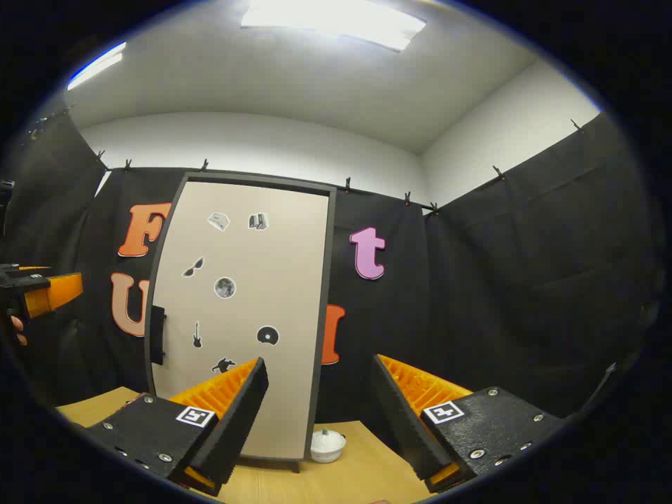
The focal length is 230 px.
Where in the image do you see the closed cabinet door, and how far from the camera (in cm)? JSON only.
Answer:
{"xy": [242, 315], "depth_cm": 40.1}

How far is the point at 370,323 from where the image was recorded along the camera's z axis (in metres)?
1.073

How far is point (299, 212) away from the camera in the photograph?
501mm

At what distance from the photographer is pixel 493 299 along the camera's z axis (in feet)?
2.234

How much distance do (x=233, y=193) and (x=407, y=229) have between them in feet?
3.210

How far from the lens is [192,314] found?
1.215 ft

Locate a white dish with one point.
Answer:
(328, 444)

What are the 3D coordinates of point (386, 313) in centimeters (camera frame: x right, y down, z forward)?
(26.6, 35.5, 109.8)

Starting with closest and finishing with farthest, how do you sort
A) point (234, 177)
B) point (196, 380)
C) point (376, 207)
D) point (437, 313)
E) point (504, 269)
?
point (196, 380)
point (234, 177)
point (504, 269)
point (437, 313)
point (376, 207)

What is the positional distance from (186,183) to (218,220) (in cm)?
15.9

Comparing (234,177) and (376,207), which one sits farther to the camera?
(376,207)

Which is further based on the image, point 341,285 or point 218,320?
point 341,285

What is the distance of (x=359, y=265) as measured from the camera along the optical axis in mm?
1128

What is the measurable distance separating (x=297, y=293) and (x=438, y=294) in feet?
2.472

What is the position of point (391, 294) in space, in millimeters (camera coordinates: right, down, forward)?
(294, 249, 1130)

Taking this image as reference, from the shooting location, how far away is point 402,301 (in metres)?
1.068

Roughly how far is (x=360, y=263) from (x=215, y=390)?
3.510ft

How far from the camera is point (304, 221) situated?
1.632 ft

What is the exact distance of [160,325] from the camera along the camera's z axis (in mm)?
337
